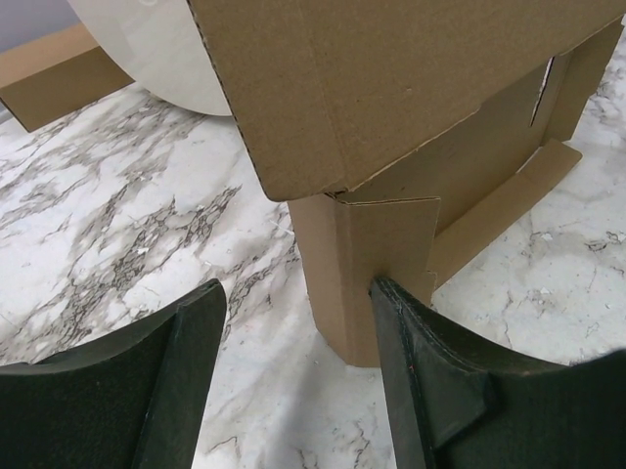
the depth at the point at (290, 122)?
The point at (290, 122) sits about 9.7 centimeters away.
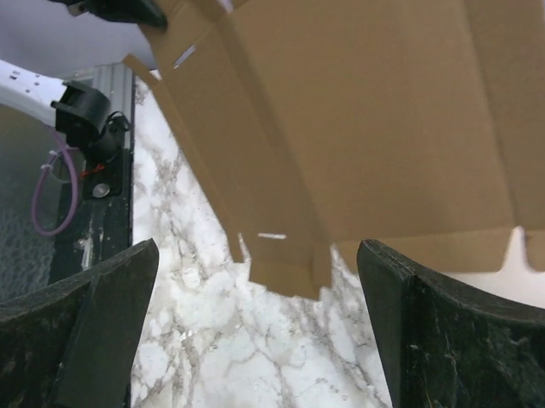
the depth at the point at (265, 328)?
The point at (265, 328) sits about 48.0 centimeters away.
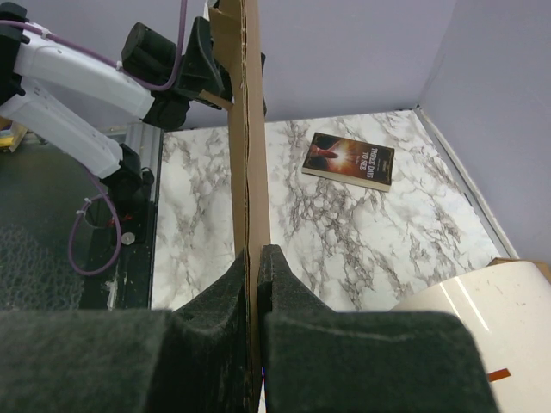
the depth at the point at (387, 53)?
The point at (387, 53) sits about 86.7 centimeters away.
